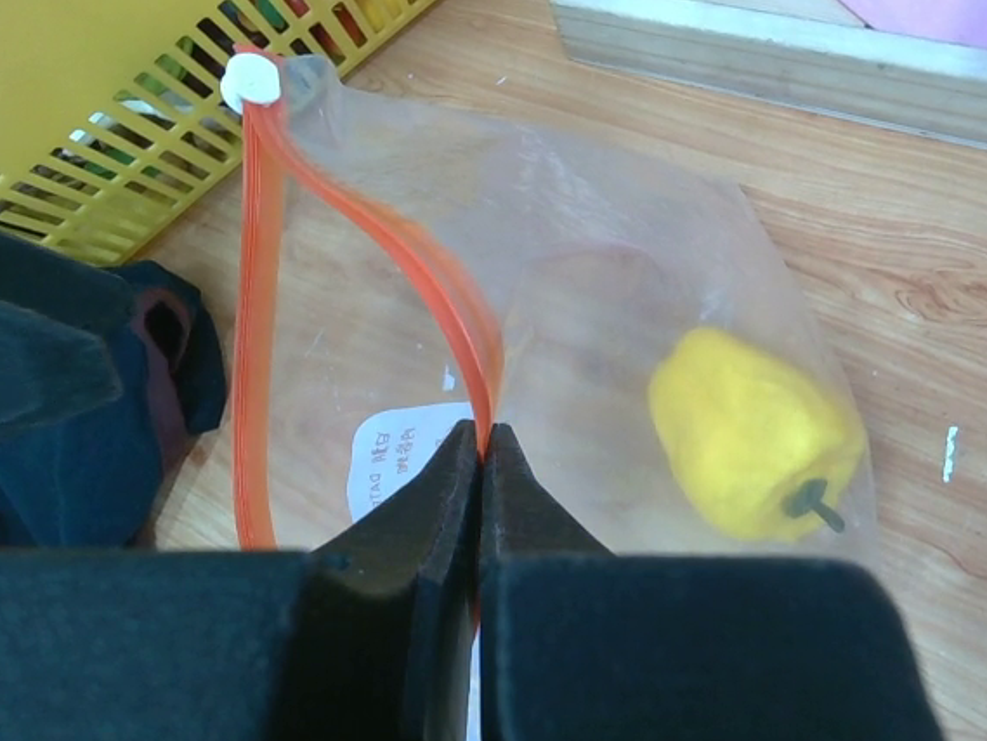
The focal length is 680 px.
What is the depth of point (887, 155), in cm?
34.5
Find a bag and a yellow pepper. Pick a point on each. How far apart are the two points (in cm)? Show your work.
Bag: pixel (613, 306), depth ≈ 36.8 cm
Yellow pepper: pixel (764, 445), depth ≈ 25.8 cm
Offset across the image ≈ 7.4 cm
Depth offset = 36.8 − 25.8 = 11.0 cm
Distance = √(offset across the image² + depth offset²) = √(7.4² + 11.0²) = 13.3 cm
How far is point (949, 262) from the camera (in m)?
0.326
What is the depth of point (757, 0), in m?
0.379
